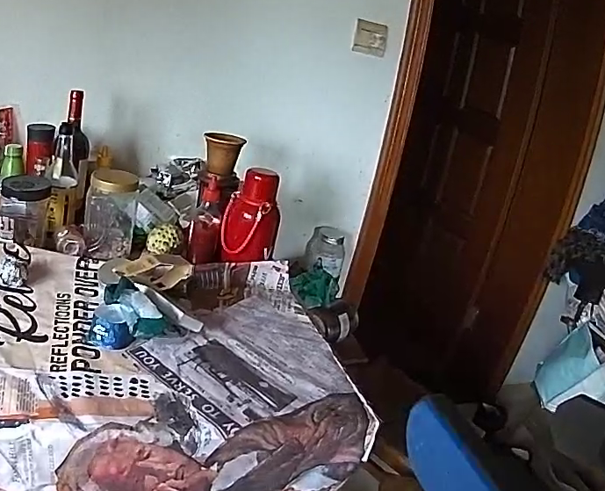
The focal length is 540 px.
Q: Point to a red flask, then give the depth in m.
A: (248, 213), 0.98 m
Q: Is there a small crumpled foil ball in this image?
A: Yes
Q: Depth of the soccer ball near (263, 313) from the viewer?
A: I don't see the soccer ball anywhere in the frame.
